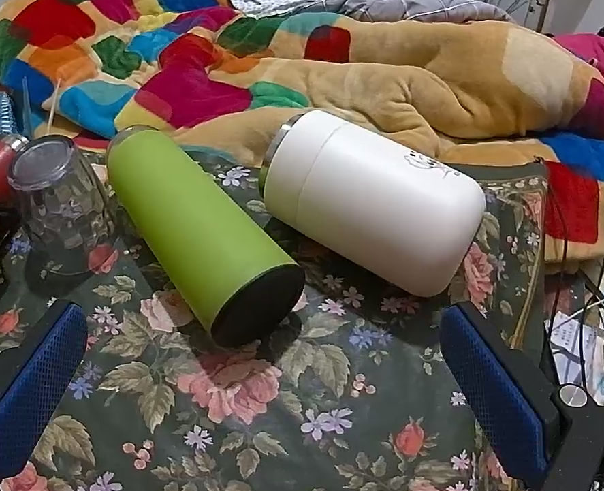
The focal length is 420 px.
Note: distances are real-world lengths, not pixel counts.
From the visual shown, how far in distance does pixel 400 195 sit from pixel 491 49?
454 mm

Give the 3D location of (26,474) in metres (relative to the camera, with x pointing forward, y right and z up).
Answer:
(0.185, -0.156, -0.145)

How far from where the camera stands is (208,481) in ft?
0.67

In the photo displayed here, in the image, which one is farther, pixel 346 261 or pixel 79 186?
pixel 346 261

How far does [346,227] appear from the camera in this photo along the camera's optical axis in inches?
10.04

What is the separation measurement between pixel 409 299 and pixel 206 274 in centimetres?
14.1

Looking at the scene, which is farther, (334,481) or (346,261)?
(346,261)

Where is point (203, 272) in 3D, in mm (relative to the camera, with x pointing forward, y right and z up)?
(224, -53, -15)

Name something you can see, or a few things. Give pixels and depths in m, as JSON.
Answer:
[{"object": "green flask", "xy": [205, 235], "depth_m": 0.234}, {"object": "patchwork blanket", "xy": [259, 65], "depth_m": 0.649}, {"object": "white flask", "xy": [375, 201], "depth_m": 0.242}, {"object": "floral cloth", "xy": [246, 426], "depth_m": 0.226}]

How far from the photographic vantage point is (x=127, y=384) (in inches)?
9.19

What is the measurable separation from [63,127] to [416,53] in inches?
22.39

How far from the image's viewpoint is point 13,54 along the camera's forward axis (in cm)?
56.9

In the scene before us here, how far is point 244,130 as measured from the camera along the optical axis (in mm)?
514

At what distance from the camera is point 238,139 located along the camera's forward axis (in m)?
0.51

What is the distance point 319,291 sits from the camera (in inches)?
11.23

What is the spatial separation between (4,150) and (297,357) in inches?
11.67

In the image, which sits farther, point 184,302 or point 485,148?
point 485,148

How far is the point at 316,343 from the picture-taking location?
0.26 m
